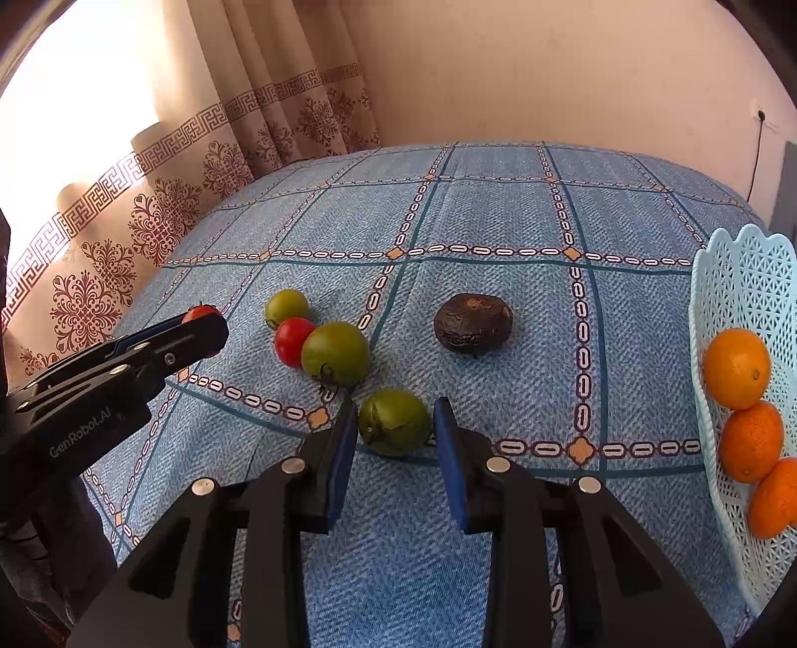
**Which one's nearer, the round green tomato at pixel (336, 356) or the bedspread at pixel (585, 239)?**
The round green tomato is nearer.

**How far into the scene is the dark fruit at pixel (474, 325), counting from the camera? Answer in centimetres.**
I'd estimate 13.4 cm.

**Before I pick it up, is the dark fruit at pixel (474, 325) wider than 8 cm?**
No.

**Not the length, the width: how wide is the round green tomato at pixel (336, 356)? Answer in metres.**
My estimate is 0.034 m.

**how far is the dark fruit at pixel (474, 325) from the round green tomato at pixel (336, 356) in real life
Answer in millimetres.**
approx 65 mm

